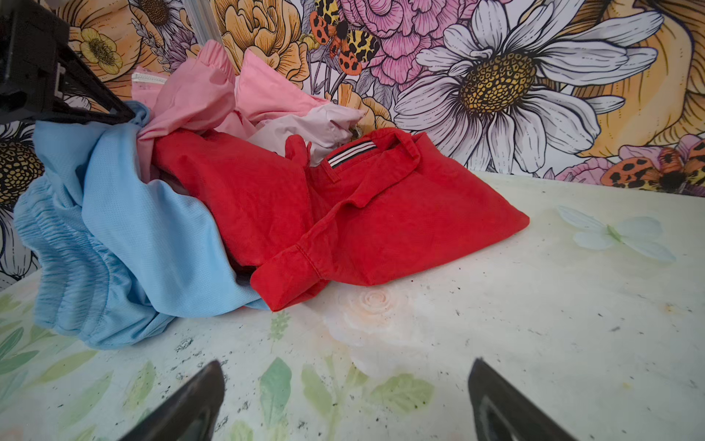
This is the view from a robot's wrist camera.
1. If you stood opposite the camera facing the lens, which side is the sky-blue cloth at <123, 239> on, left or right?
Right.
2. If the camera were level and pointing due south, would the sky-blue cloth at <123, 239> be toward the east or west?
East.
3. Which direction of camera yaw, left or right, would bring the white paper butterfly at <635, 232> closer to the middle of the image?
Right.
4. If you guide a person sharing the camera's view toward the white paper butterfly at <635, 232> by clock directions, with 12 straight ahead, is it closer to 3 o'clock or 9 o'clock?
3 o'clock.
